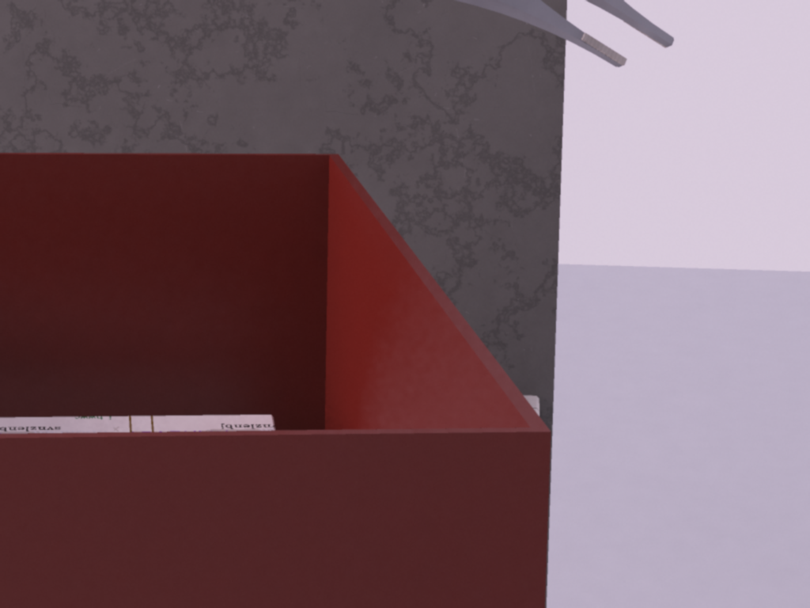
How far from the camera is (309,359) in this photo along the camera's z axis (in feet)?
4.432

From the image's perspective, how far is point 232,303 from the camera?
4.394 ft

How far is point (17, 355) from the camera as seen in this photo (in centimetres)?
132.9

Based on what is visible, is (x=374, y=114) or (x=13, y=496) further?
(x=374, y=114)

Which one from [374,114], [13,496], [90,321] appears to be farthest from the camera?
[374,114]

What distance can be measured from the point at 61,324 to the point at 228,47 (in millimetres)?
435

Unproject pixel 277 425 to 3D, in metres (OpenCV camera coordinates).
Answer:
(-0.069, 0.066, 1.356)

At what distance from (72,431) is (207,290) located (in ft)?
0.414

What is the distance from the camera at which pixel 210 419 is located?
4.168 feet

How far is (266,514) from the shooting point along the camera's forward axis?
0.747 meters

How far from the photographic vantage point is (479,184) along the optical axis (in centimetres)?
172.7

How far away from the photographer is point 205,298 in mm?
1337

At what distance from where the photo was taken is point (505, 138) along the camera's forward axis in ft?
5.643

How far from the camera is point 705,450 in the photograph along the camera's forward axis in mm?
4018

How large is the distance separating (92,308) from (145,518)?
59.7 centimetres

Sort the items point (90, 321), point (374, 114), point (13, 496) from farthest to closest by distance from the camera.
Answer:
point (374, 114) > point (90, 321) > point (13, 496)

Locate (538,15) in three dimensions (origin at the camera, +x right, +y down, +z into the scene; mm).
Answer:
(76, -165, 1440)

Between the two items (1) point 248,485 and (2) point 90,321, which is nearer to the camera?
(1) point 248,485

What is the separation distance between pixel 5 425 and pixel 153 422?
0.074 m

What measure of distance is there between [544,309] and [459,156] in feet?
0.399

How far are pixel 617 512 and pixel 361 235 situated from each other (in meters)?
2.510

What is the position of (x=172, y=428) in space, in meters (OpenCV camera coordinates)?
(-0.116, 0.062, 1.258)
